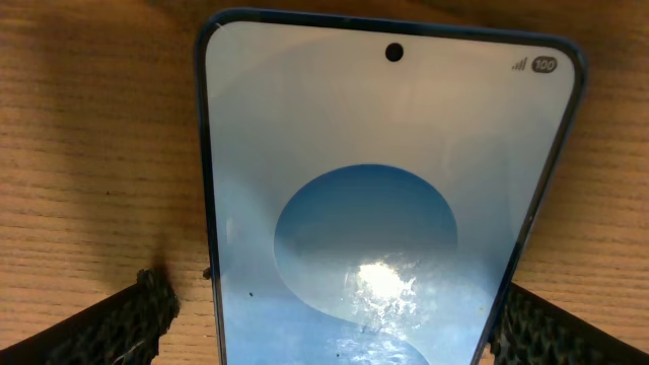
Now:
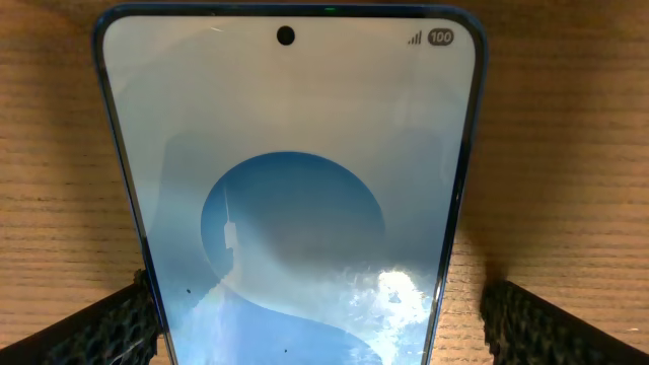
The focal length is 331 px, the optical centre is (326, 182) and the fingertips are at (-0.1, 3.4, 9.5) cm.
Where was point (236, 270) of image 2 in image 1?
[302, 275]
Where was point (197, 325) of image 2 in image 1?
[252, 327]
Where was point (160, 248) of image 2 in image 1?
[230, 249]
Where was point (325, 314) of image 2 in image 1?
[383, 321]
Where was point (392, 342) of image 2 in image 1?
[444, 350]
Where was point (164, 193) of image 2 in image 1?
[243, 195]
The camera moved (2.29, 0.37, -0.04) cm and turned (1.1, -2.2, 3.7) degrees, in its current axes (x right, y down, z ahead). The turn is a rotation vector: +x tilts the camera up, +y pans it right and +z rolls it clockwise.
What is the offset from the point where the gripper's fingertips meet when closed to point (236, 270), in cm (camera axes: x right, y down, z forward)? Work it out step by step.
Same point in image 1: (302, 275)
Lens distortion: small
With the camera's turn undone = (302, 275) rotated by (-1.1, 2.2, -3.7) degrees = (321, 283)
Shift in x = 321 - 236 = 85 px
Pixels from centre = 321 - 326 = -5 px
Depth = (focal length × move right - pixels from centre × move ahead) / shift = (331 × 2.29 - (-5) × (-0.04)) / 85 = (757.99 - 0.2) / 85 = 757.79 / 85 = 8.9 cm
Right of the camera = (x - centre x) × depth / focal length = (236 - 326) × 8.9 / 331 = -2.4 cm
Down from the camera = (y - centre y) × depth / focal length = (270 - 182) × 8.9 / 331 = 2.4 cm
Offset = (right, down, depth) - fingertips = (-2.4, 2.4, 8.9) - (-0.1, 3.4, 9.5) = (-2.3, -1.0, -0.6) cm
If I closed now, would that point be between the fingertips? maybe
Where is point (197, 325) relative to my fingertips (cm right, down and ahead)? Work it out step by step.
Same point in image 1: (252, 327)
Lens distortion: small
With the camera's turn undone = (252, 327) rotated by (-1.1, 2.2, -3.7) degrees = (274, 338)
Shift in x = 274 - 197 = 77 px
Pixels from centre = 274 - 326 = -52 px
Depth = (focal length × move right - pixels from centre × move ahead) / shift = (331 × 2.29 - (-52) × (-0.04)) / 77 = (757.99 - 2.08) / 77 = 755.91 / 77 = 9.8 cm
Right of the camera = (x - centre x) × depth / focal length = (197 - 326) × 9.8 / 331 = -3.8 cm
Down from the camera = (y - centre y) × depth / focal length = (325 - 182) × 9.8 / 331 = 4.2 cm
Offset = (right, down, depth) - fingertips = (-3.8, 4.2, 9.8) - (-0.1, 3.4, 9.5) = (-3.7, 0.8, 0.3) cm
If I closed now, would that point be between the fingertips? maybe
